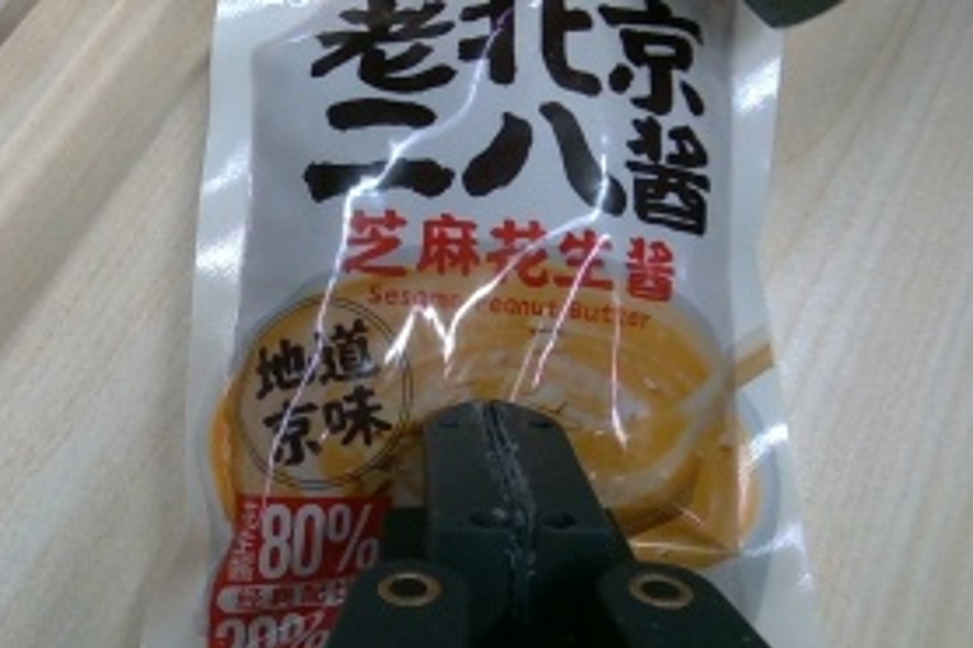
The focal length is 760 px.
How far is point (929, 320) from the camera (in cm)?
13.0
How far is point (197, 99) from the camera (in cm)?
12.6
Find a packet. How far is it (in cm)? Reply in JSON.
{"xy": [488, 162], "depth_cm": 10.3}
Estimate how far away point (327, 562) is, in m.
0.09
